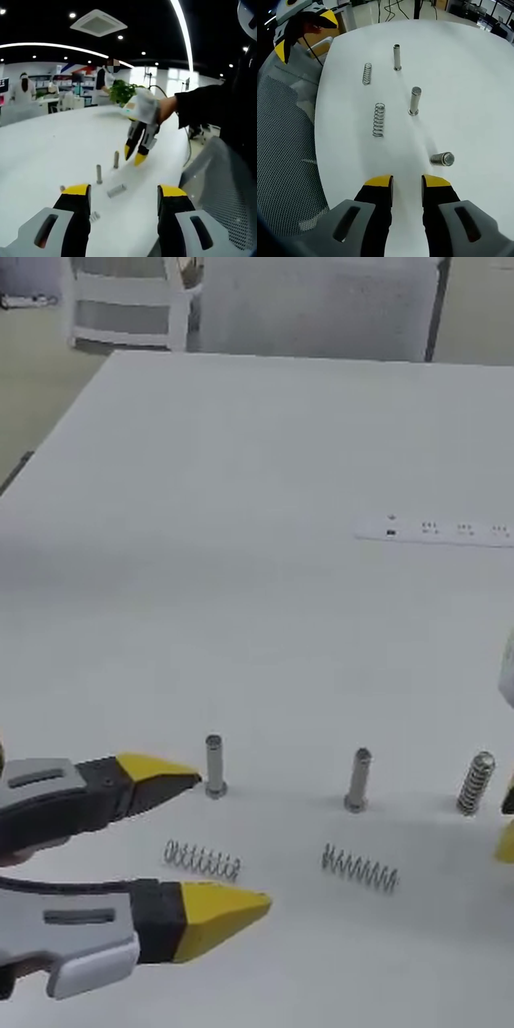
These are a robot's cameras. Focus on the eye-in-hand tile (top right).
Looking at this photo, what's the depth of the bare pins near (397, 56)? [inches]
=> 7.1
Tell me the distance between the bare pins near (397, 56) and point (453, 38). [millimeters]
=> 279
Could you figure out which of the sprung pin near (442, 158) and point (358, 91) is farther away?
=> point (358, 91)
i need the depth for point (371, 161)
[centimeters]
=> 16.1
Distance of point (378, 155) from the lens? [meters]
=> 0.162
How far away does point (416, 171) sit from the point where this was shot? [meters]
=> 0.146
